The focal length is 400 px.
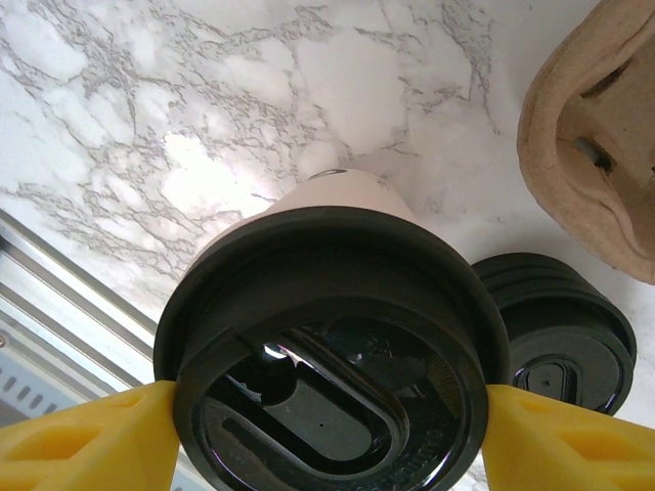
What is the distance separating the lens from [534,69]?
17.4 cm

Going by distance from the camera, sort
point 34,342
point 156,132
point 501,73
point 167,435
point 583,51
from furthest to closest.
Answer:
point 34,342
point 156,132
point 501,73
point 583,51
point 167,435

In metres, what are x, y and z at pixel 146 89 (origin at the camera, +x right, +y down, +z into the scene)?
(-0.087, -0.077, 0.193)

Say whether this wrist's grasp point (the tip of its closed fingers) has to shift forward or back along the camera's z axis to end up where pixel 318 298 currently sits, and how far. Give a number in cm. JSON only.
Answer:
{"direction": "back", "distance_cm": 1.9}

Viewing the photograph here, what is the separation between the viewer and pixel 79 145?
0.207m

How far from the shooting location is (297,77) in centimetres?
18.5

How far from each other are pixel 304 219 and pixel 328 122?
0.119 metres

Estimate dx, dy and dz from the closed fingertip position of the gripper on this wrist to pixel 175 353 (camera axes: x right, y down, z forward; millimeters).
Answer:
(-37, -11, 4)

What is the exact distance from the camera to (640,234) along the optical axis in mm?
153

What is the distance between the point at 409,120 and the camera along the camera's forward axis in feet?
0.613

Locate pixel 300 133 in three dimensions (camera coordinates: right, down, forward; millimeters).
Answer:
(-13, -56, 194)

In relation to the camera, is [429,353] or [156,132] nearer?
[429,353]

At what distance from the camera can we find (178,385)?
0.268 feet

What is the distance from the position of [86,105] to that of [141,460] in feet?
0.615

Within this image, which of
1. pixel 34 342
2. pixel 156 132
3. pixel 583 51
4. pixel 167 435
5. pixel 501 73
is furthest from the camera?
pixel 34 342

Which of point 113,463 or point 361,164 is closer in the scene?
point 113,463

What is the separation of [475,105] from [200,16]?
0.130 m

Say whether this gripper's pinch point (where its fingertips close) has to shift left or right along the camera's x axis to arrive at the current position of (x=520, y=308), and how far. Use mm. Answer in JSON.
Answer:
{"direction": "right", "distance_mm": 82}

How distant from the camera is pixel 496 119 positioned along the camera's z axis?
0.183 meters

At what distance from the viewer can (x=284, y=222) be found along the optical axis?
0.280 feet

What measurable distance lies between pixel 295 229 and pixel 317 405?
0.038 m

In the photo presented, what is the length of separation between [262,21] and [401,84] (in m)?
0.068

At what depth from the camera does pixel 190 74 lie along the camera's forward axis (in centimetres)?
18.8

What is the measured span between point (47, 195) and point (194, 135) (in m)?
0.095

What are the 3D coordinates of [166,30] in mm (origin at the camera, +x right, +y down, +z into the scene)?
(-73, -100, 182)

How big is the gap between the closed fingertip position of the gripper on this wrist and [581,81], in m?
0.126
